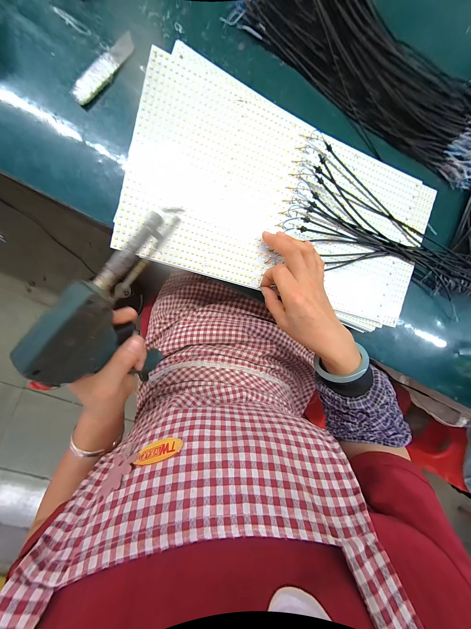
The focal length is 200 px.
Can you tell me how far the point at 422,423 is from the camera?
1.378 meters

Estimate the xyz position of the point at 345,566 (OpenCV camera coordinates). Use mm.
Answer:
(75, 171, 137)

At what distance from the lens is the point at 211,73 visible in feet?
0.824

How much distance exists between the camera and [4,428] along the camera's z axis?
980mm

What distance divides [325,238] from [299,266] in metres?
0.105

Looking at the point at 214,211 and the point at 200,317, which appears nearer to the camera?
the point at 214,211

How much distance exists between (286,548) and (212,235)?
30.8 centimetres

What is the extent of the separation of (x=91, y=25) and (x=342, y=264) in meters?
0.442

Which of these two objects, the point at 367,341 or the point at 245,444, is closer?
the point at 245,444

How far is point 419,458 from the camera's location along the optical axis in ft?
3.232

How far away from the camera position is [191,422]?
0.650ft

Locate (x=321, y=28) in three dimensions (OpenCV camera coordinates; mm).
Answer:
(113, -376, 265)

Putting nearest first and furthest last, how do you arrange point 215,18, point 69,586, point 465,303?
point 69,586, point 215,18, point 465,303

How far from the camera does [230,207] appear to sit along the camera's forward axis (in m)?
0.275

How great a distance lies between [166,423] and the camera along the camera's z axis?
0.204 m

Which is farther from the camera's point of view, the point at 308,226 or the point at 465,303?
the point at 465,303

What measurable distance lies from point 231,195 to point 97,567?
1.205ft

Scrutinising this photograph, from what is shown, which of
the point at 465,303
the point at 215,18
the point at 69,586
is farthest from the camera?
the point at 465,303

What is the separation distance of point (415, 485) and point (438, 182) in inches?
19.24

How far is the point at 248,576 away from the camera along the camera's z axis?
0.131 metres

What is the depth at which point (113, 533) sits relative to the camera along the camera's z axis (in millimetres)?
144

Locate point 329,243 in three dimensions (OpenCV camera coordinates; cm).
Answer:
(14.4, -11.0, 31.0)

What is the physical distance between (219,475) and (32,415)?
1480 mm
